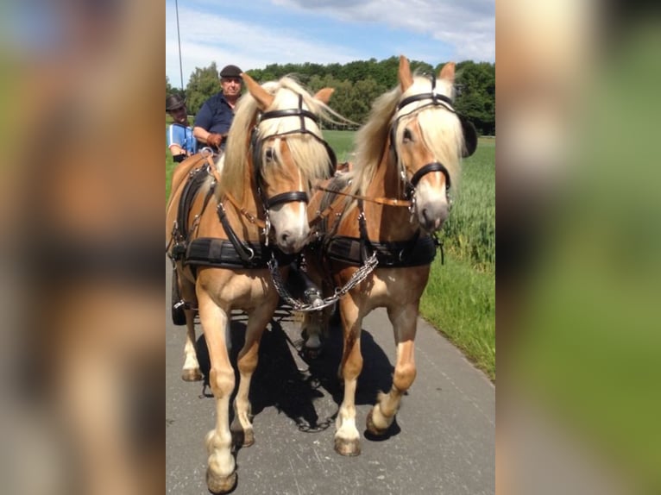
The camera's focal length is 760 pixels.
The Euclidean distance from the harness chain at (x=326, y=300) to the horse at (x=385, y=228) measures 1.6 ft.
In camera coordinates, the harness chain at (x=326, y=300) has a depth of 13.0 ft.
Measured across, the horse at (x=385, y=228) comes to 2.2 ft.
